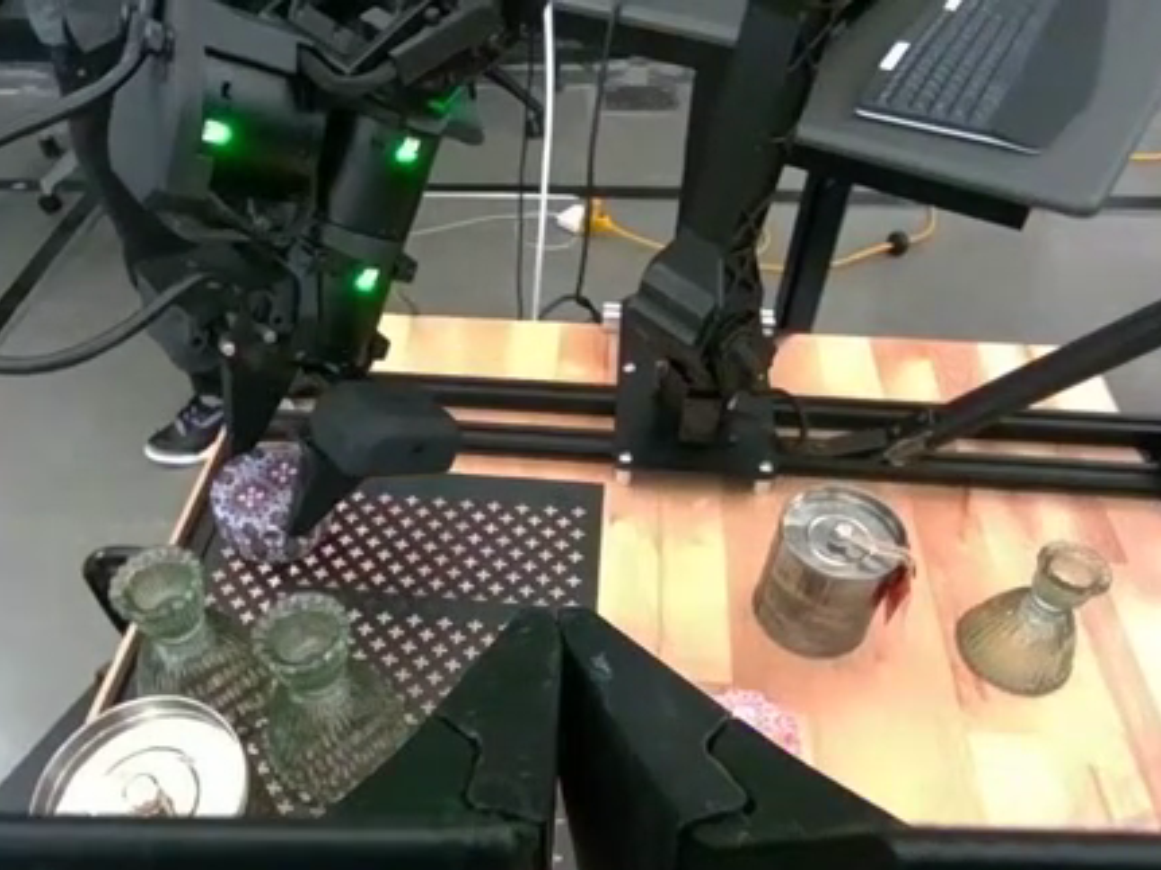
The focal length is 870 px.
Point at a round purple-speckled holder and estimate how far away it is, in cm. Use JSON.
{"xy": [259, 475], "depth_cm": 46.3}
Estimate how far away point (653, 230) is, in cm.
241.9
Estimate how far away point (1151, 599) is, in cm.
59.2
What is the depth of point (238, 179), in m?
0.336
